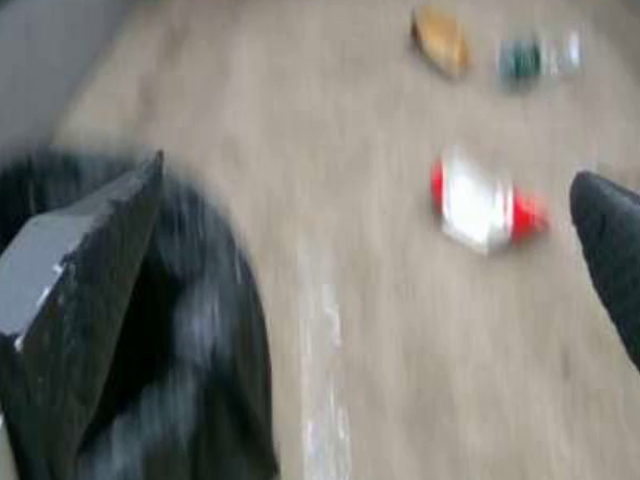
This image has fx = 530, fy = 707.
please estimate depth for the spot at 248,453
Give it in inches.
10 inches
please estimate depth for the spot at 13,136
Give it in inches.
34 inches
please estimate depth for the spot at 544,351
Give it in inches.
24 inches
